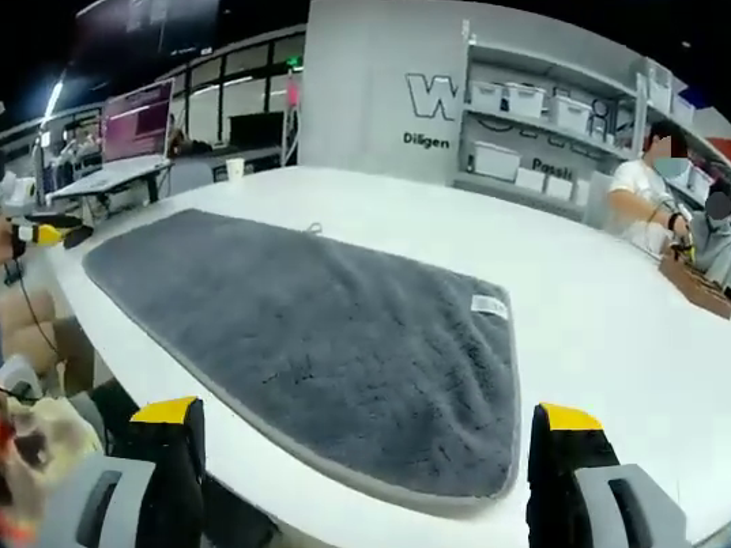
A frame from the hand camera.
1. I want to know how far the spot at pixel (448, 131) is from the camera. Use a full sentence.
The spot at pixel (448, 131) is at a depth of 244.7 cm.
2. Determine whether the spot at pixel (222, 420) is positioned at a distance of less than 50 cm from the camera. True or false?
true
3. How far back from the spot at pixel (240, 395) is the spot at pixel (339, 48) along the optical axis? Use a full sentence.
The depth of the spot at pixel (339, 48) minus the depth of the spot at pixel (240, 395) comes out to 206.2 cm.
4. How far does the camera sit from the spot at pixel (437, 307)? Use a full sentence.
The distance between the lens and the spot at pixel (437, 307) is 33.7 cm.
